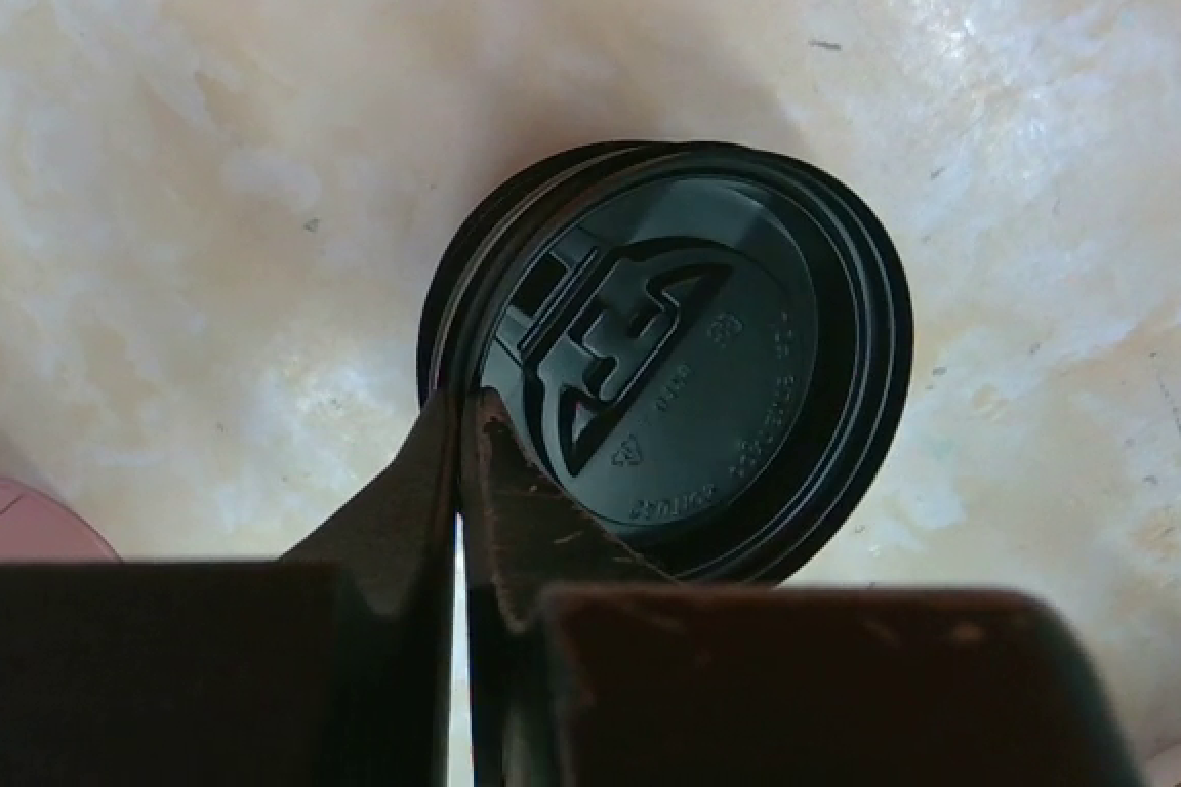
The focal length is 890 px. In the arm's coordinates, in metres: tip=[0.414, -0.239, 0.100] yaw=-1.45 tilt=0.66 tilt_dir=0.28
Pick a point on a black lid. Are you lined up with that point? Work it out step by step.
Black lid: pixel (669, 300)
Where the gripper would land if it went straight down: (502, 305)
Gap right in the picture ≈ 0.036 m
Gap up in the picture ≈ 0.015 m
Picture right, in the arm's axes = (cos(yaw), sin(yaw)) = (cos(-1.45), sin(-1.45)) = (0.121, -0.993)
Picture up, in the arm's axes = (-sin(yaw), cos(yaw)) = (0.993, 0.121)
Move = gap right × picture right + gap up × picture up = 0.036 × (0.121, -0.993) + 0.015 × (0.993, 0.121) = (0.019, -0.034) m
Goal = tip + move = (0.414, -0.239) + (0.019, -0.034) = (0.433, -0.273) m
Distance to move = √(0.019² + (-0.034)²) = 0.039 m
Lined up (within 0.02 m)? 0.039 ≥ 0.02, so no
